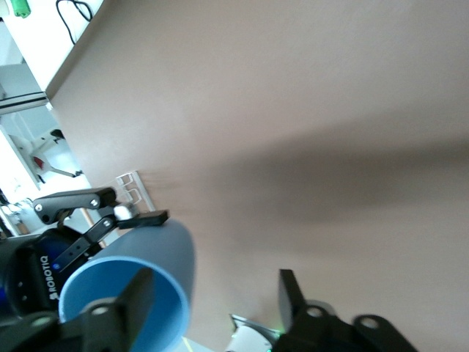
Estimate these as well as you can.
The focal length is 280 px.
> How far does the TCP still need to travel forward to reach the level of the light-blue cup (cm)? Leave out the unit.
3.1
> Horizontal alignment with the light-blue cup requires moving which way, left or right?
left
